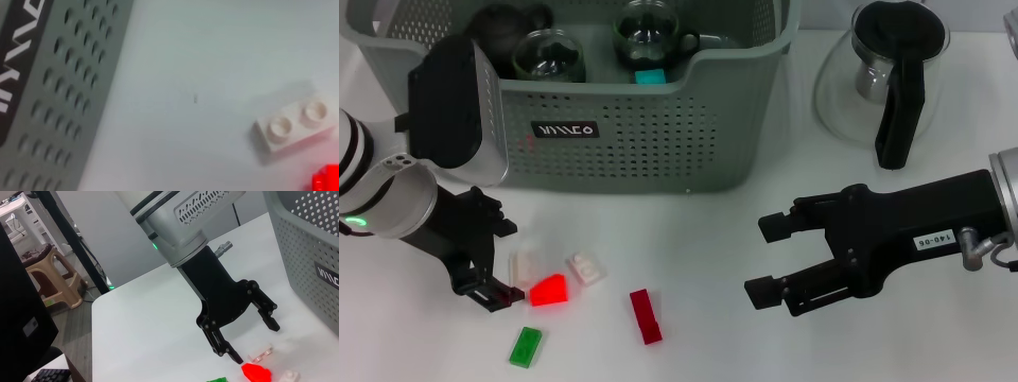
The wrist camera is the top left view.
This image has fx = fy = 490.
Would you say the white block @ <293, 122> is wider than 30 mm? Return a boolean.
False
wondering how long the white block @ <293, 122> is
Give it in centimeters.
3.0 cm.
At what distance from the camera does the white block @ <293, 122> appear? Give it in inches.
8.1 in.
